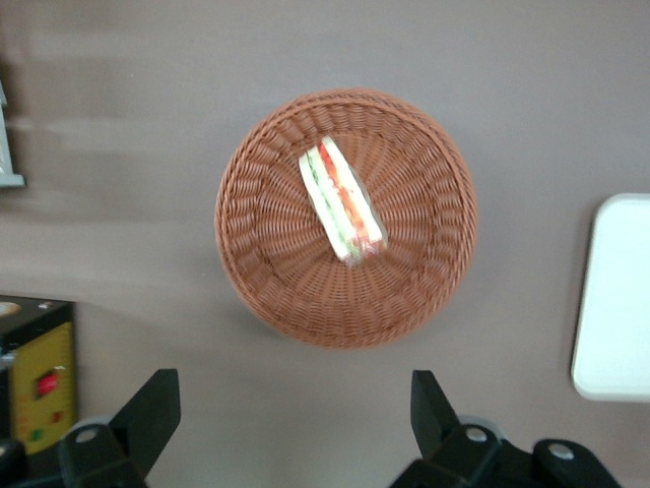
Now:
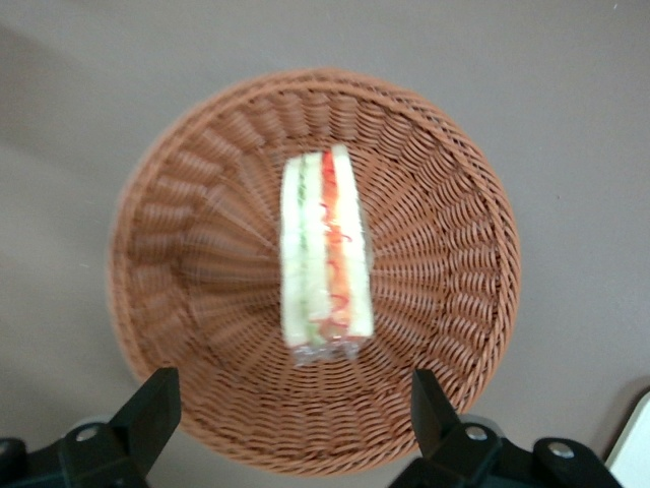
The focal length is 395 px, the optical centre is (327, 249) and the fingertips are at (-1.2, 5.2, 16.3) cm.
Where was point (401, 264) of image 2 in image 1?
[394, 194]
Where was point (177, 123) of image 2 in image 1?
[229, 165]
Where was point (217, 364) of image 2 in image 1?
[308, 299]
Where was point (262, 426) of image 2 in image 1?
[349, 323]
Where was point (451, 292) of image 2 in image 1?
[434, 198]
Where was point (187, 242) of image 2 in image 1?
[259, 234]
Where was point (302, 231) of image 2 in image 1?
[324, 197]
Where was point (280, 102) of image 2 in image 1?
[280, 127]
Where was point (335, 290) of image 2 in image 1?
[354, 220]
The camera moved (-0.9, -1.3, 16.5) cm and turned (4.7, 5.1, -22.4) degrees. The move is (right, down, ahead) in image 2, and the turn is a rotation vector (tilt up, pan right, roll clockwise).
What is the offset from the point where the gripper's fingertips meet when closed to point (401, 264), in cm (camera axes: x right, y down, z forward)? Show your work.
Same point in image 1: (394, 194)
Lens distortion: small
Corrected for the turn = (394, 194) rotated by (-4.7, -5.1, 22.4) degrees = (368, 249)
Shift in x = 368 - 401 = -33 px
Pixels from centre = 368 - 327 = 41 px
Depth = (focal length × move right - pixels from centre × move ahead) / shift = (395 × (-0.9) - 41 × 16.5) / (-33) = (-355.5 - 676.5) / (-33) = -1032 / (-33) = 31.3 cm
Right of the camera = (x - centre x) × depth / focal length = (401 - 327) × 31.3 / 395 = 5.9 cm
Down from the camera = (y - centre y) × depth / focal length = (264 - 249) × 31.3 / 395 = 1.2 cm
From the fingertips = (right, down, depth) - fingertips = (5.9, 1.2, 31.3) - (-1.2, 5.2, 16.3) = (7.1, -4.0, 15.0) cm
Would the fingertips close on that exact spot? no
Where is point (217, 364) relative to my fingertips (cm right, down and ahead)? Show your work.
Same point in image 1: (308, 299)
Lens distortion: small
Corrected for the turn = (308, 299) rotated by (-4.7, -5.1, 22.4) degrees = (248, 314)
Shift in y = 314 - 364 = -50 px
Pixels from centre = 314 - 249 = 65 px
Depth = (focal length × move down - pixels from centre × move ahead) / shift = (395 × (-1.3) - 65 × 16.5) / (-50) = (-513.5 - 1072.5) / (-50) = -1586 / (-50) = 31.7 cm
Right of the camera = (x - centre x) × depth / focal length = (217 - 327) × 31.7 / 395 = -8.8 cm
Down from the camera = (y - centre y) × depth / focal length = (364 - 249) × 31.7 / 395 = 9.2 cm
From the fingertips = (right, down, depth) - fingertips = (-8.8, 9.2, 31.7) - (-1.2, 5.2, 16.3) = (-7.6, 4.0, 15.4) cm
Would the fingertips close on that exact spot? no
